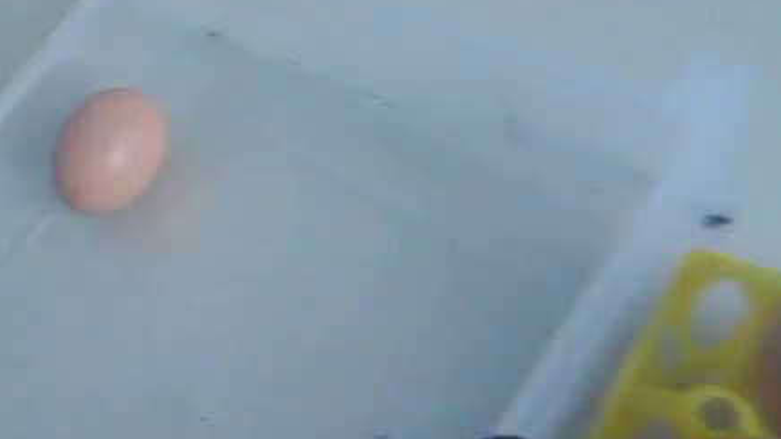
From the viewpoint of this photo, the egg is 34.8cm away.
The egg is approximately 4.4cm in width.
